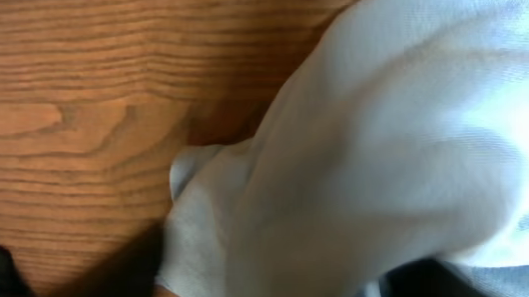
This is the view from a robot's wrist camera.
Question: As viewed from the wrist camera, by how much is the cloth at <417, 157> above or below the gripper's line in centimeters? Use signs: + is up.
Answer: 2.0

Question: How far does the TCP still need to travel forward to reach the level of the cloth at <417, 157> in centimeters?
Answer: 1.2

Question: Relative to the TCP, is the cloth at <417, 157> off to the right?
Answer: Yes.

